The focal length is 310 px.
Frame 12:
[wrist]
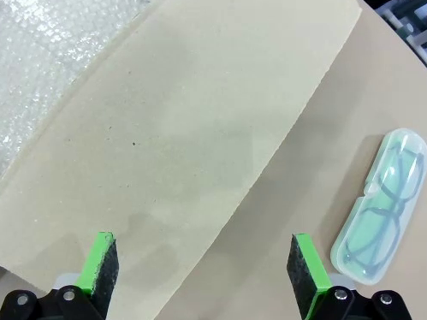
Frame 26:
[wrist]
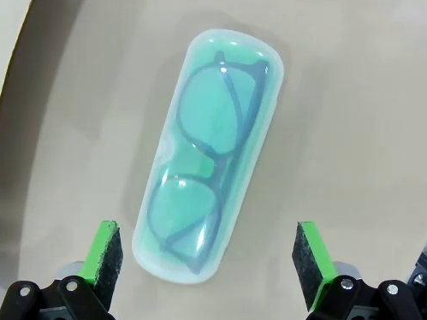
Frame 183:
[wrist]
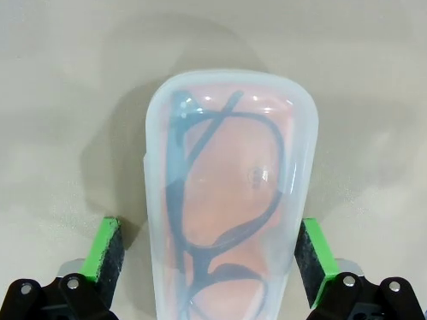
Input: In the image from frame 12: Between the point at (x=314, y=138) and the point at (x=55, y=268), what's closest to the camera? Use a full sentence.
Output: Between the point at (x=55, y=268) and the point at (x=314, y=138), the nearer to the camera turns out to be the point at (x=55, y=268).
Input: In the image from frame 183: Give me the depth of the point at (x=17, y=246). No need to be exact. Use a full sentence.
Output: The distance between the camera and the point at (x=17, y=246) comes out to 16cm.
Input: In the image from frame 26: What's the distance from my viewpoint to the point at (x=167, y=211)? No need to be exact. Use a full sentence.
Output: In camera coordinates, the point at (x=167, y=211) has a depth of 22cm.
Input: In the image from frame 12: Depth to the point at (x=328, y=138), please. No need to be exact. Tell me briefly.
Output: The point at (x=328, y=138) is at a depth of 25cm.
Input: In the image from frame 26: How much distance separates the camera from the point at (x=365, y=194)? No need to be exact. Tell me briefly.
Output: The point at (x=365, y=194) lies at roughly 20cm from the camera.
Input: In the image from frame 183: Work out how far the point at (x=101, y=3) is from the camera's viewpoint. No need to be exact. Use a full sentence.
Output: The z-distance from the camera to the point at (x=101, y=3) is 12cm.
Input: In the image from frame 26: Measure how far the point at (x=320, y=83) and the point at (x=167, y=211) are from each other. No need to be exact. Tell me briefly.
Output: Straight-line distance, the point at (x=320, y=83) to the point at (x=167, y=211): 14cm.
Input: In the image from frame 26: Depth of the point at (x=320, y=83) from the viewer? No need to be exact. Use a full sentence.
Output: The distance between the camera and the point at (x=320, y=83) comes out to 20cm.
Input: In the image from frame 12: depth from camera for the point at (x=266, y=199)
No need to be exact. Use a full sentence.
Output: The z-distance from the camera to the point at (x=266, y=199) is 25cm.
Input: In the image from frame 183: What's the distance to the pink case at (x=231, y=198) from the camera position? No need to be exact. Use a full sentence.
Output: Looking through the camera, the pink case at (x=231, y=198) is about 12cm away.
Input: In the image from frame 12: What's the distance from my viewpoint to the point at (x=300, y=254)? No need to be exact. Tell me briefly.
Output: The depth of the point at (x=300, y=254) is 12cm.
